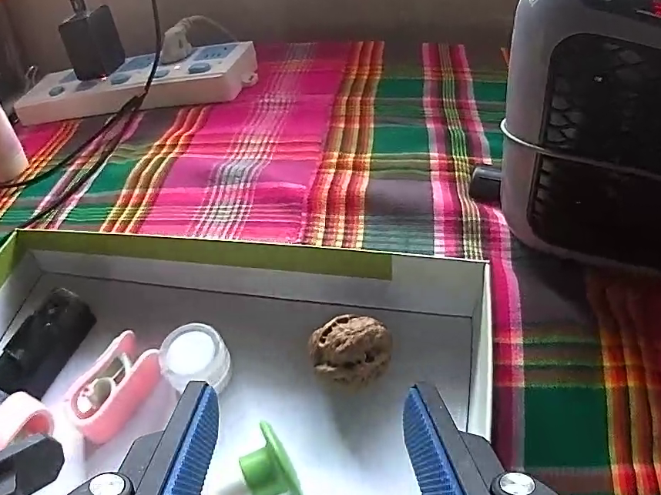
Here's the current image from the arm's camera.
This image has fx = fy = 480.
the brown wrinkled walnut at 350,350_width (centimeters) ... 3.0
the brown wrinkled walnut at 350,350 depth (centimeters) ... 16.4
